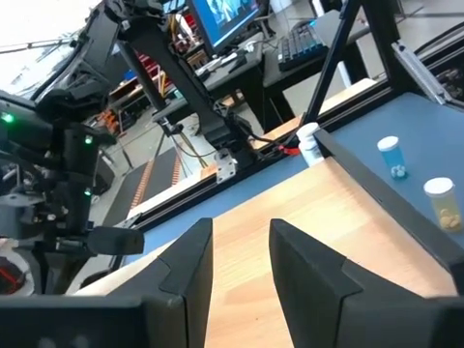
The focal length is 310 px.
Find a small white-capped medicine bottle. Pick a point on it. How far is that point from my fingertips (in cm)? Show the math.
Where the fingertips would meet: pixel (242, 231), depth ≈ 11.0 cm
Small white-capped medicine bottle: pixel (388, 144), depth ≈ 44.4 cm
Ahead = object depth − fingertip depth = 44.4 − 11.0 = 33.4 cm
Right of the fingertips ≈ 23.9 cm
Down from the fingertips ≈ -6.5 cm
Straight-line distance = √(ahead² + right² + down²) = √(33.4² + 23.9² + (-6.5)²) = 41.6 cm
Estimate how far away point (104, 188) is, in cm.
426.7
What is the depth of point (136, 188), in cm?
372.6
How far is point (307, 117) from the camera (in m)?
0.671
